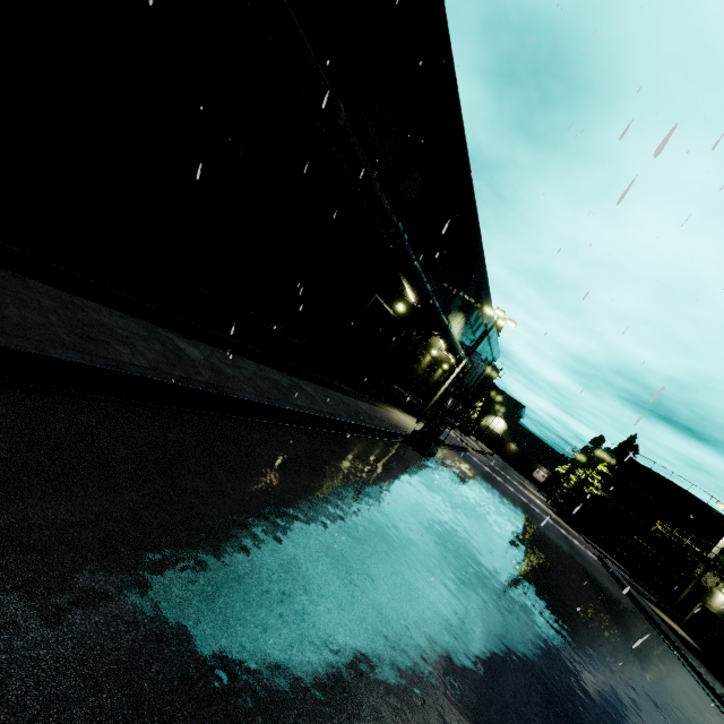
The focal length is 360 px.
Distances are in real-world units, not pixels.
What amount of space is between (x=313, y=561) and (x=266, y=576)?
943 mm

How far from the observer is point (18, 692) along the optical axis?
2020 millimetres

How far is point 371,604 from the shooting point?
4.85m

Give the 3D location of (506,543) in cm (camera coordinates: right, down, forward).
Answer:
(538, 678, 1351)

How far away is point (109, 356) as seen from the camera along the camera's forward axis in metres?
5.29

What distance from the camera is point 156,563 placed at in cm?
326

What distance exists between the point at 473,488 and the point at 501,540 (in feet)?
21.5

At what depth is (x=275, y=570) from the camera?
13.8 ft

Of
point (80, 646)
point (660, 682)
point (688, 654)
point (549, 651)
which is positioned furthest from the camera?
point (688, 654)

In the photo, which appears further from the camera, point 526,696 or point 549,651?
point 549,651

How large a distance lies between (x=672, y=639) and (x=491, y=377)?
4199 centimetres

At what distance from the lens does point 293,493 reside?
603cm

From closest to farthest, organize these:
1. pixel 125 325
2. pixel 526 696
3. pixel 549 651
pixel 526 696 < pixel 125 325 < pixel 549 651

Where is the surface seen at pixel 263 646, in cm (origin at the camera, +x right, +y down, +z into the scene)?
(-89, 256, 326)

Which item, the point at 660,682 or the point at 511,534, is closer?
the point at 660,682

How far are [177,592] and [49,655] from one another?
993 millimetres

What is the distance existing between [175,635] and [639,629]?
2225 centimetres

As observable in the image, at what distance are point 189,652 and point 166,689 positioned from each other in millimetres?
307

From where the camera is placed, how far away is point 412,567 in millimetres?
6617

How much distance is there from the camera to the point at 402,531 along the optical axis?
7.79 m

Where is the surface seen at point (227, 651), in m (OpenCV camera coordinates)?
(-1.12, 2.40, 3.01)

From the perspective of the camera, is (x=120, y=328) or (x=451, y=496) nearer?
(x=120, y=328)

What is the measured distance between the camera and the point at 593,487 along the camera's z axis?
154 feet
